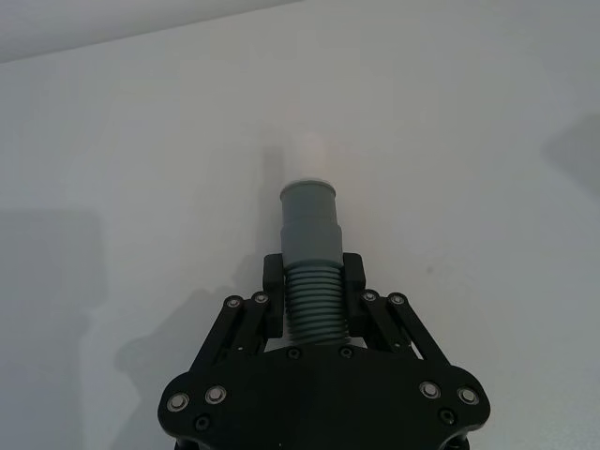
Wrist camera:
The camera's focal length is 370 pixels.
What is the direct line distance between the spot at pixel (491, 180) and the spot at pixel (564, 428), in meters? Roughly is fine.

0.11 meters

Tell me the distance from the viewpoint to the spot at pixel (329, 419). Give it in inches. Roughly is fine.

3 inches

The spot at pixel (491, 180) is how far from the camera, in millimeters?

191 millimeters

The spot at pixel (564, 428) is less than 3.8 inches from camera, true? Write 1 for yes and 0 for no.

0

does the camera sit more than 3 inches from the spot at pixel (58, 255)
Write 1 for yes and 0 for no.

1

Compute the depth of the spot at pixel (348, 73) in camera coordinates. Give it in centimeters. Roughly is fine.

21 centimeters

